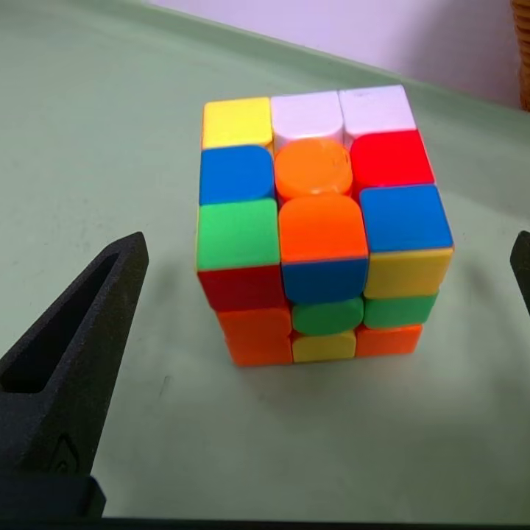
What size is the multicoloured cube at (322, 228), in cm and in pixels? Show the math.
True span ≈ 7.6 cm
Opposite edges: (310, 93), (334, 359)
Span in pixels = √((334 − 310)² + (359 − 93)²) = 267 px
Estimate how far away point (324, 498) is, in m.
0.13
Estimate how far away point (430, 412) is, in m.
0.14
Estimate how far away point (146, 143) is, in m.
0.21
